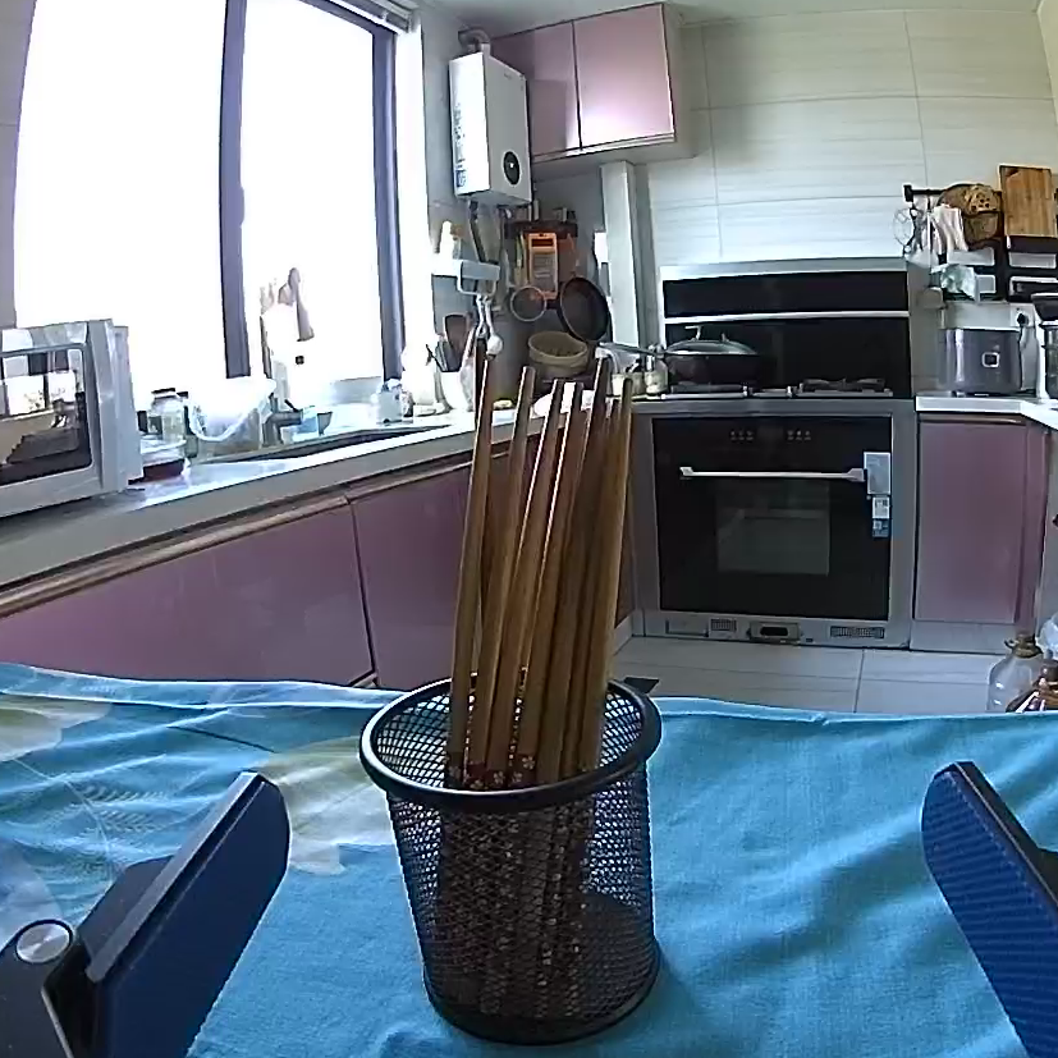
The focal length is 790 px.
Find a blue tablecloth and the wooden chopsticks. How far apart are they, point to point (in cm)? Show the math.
Blue tablecloth: pixel (853, 1021), depth ~ 21.0 cm
Wooden chopsticks: pixel (546, 560), depth ~ 27.1 cm
Difference in the image plane ~ 17.7 cm
Depth difference = 27.1 - 21.0 = 6.1 cm
Straight-line distance = sqrt(difference in the image plane**2 + depth difference**2) = sqrt(17.7**2 + 6.1**2) = 18.7 cm
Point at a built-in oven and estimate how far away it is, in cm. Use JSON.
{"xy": [777, 522], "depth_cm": 242.9}
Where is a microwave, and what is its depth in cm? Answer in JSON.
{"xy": [9, 420], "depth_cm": 80.7}
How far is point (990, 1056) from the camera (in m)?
0.181
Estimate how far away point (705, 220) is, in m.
2.784
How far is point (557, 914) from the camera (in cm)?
20.8
